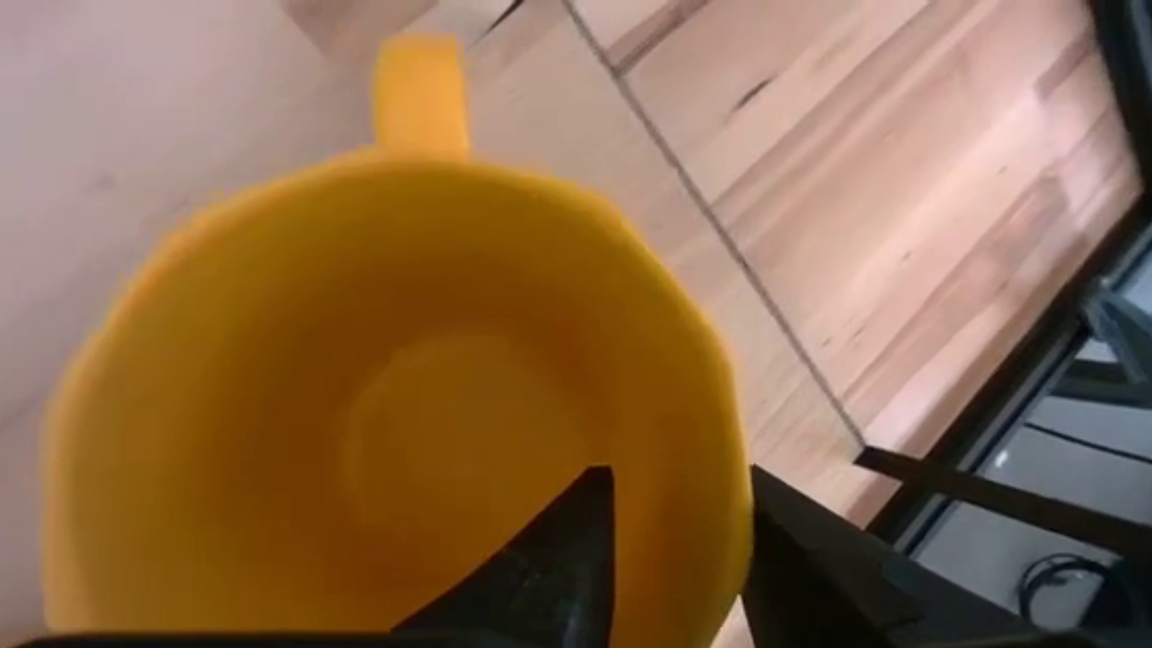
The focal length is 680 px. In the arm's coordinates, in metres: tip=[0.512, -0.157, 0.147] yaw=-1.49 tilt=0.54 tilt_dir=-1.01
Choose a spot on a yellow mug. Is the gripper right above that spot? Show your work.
Yellow mug: pixel (407, 337)
Going straight down, the gripper lands at: (682, 490)
Offset right in the image ≈ -0.033 m
Offset up in the image ≈ 0.023 m
Image right, in the arm's axes = (cos(yaw), sin(yaw)) = (cos(-1.49), sin(-1.49)) = (0.081, -0.997)
Image up, in the arm's axes = (-sin(yaw), cos(yaw)) = (0.997, 0.081)
Move = offset right × image right + offset up × image up = -0.033 × (0.081, -0.997) + 0.023 × (0.997, 0.081) = (0.020, 0.035) m
New position = tip + move = (0.512, -0.157) + (0.020, 0.035) = (0.532, -0.122) m
Distance to move = √(0.020² + 0.035²) = 0.040 m
Lined up (within 0.02 m)? 0.040 ≥ 0.02, so no
